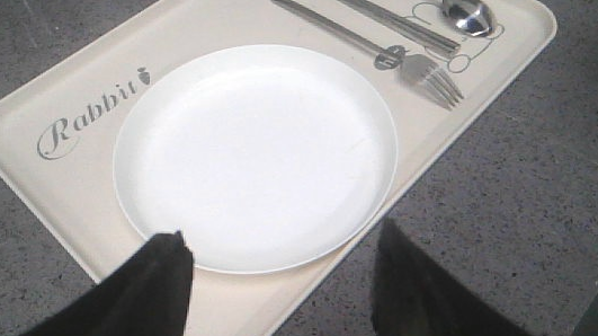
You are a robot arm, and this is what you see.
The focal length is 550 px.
Grasp planning: width of the plate at (257, 151), in meters? -> 0.181 meters
What's the z-distance of the spoon at (470, 16) from the camera, in meters? -> 0.439 meters
From this vantage point, how far off is the plate at (257, 151), in meters? -> 0.374 meters
